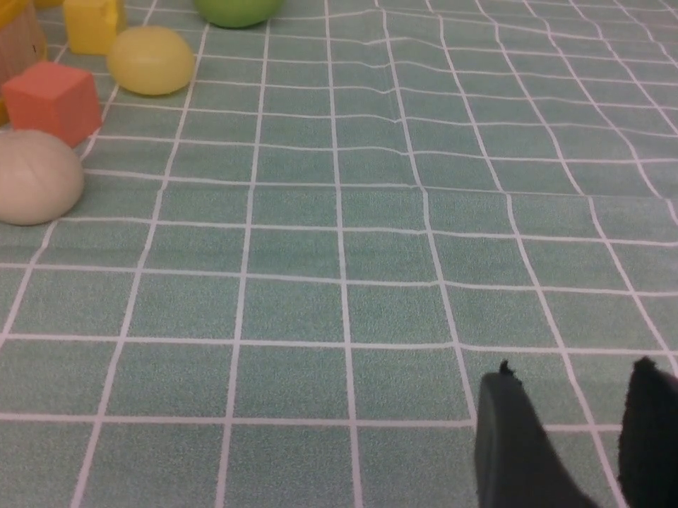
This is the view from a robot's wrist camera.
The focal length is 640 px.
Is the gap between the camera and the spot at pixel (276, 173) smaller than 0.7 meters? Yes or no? Yes.
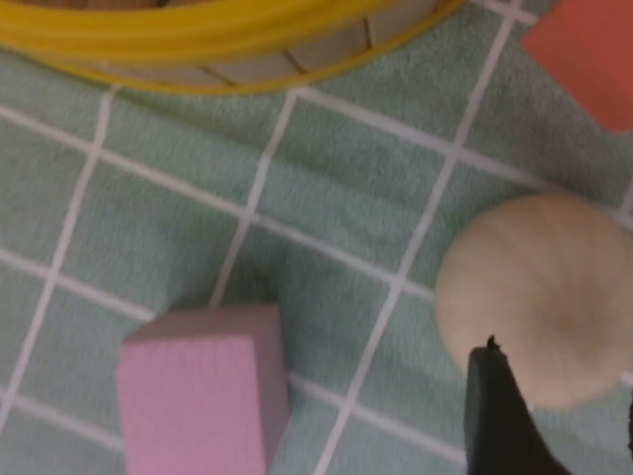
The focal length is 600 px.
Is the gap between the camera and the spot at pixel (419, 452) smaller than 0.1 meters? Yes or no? No.
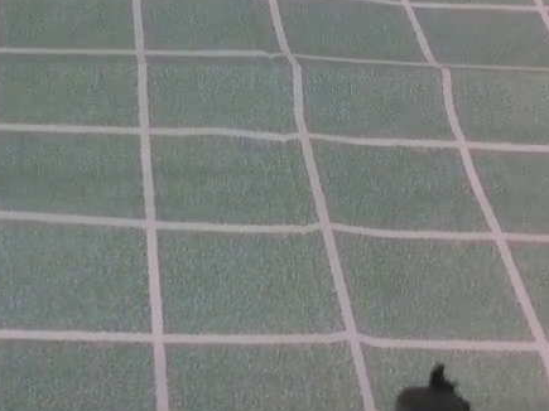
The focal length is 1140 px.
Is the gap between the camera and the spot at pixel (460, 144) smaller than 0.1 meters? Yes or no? No.
